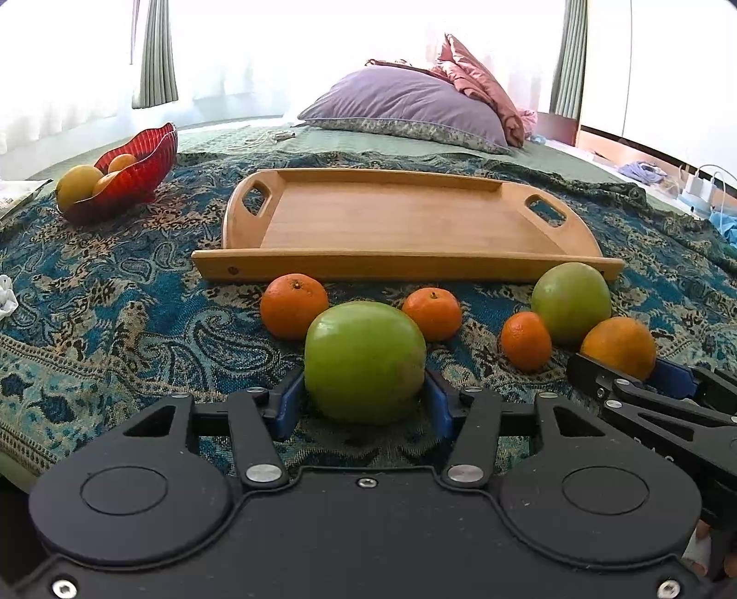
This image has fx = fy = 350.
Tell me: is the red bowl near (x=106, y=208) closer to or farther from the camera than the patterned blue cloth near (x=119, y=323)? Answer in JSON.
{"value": "farther"}
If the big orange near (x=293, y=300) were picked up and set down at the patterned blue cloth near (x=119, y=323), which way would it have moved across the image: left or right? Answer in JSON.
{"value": "left"}
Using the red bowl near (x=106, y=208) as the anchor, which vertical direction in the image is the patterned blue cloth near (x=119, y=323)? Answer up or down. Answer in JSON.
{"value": "down"}
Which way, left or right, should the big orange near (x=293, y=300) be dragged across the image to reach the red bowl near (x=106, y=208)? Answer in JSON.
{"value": "left"}
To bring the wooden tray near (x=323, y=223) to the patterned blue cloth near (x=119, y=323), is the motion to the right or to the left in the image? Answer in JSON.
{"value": "left"}
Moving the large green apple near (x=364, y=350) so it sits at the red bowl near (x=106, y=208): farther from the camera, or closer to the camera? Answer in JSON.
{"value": "farther"}
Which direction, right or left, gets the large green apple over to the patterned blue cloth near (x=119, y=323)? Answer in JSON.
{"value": "left"}
